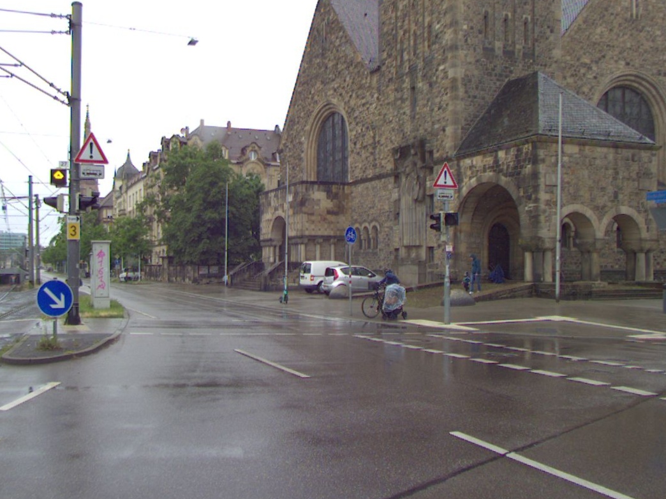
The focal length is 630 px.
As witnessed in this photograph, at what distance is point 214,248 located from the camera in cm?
5222

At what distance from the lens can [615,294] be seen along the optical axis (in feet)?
94.0

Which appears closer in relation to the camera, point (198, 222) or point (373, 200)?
point (373, 200)

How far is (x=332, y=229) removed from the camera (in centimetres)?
4194

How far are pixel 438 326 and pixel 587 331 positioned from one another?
11.9 ft

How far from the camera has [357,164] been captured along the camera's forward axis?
42.0 meters

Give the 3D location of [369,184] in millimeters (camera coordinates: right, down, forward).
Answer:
(2121, -3923, 40701)

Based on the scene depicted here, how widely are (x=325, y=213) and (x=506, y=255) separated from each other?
1148cm

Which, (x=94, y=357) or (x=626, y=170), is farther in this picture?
(x=626, y=170)

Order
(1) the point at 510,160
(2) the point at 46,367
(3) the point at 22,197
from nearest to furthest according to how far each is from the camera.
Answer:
(2) the point at 46,367 < (1) the point at 510,160 < (3) the point at 22,197

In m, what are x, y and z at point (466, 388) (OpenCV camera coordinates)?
(6.45, 6.70, 33.10)

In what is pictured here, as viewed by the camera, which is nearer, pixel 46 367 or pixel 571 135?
pixel 46 367

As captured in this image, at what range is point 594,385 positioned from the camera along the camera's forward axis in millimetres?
8823

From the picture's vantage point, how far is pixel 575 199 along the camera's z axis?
29681 mm

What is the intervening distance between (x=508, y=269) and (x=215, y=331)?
81.4 feet

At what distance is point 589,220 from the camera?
30.5m

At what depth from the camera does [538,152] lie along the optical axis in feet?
94.9

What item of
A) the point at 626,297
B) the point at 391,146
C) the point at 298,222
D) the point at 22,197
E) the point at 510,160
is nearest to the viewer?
the point at 626,297

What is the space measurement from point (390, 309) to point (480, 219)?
1514cm

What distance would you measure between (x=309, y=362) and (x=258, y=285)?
31.6 m

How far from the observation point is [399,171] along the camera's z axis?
3769 cm

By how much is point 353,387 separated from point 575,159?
49.0ft

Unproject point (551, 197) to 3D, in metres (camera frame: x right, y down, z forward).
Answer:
(9.07, -2.13, 29.04)
